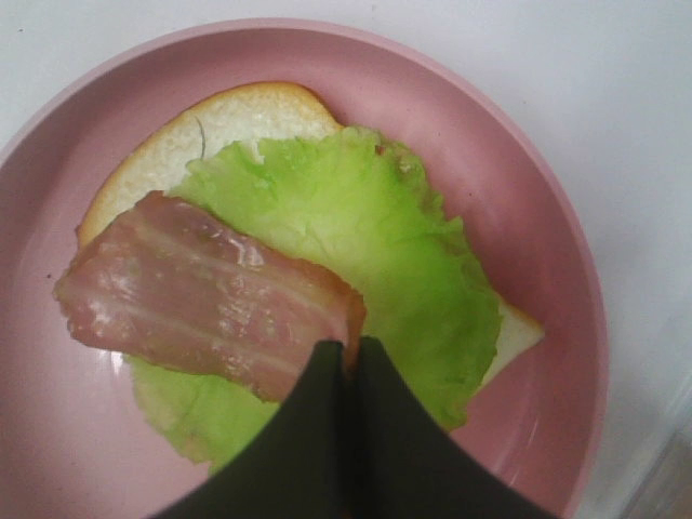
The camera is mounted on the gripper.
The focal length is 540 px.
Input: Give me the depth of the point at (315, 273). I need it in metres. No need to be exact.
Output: It's roughly 0.15 m from the lens.
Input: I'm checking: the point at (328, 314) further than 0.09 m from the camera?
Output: Yes.
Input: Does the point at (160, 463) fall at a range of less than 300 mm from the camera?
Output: Yes.
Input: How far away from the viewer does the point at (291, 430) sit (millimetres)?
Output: About 80 mm from the camera.
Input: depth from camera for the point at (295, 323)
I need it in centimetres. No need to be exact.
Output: 15 cm from the camera.
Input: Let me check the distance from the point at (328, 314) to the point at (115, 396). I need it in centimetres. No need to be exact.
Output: ~9 cm
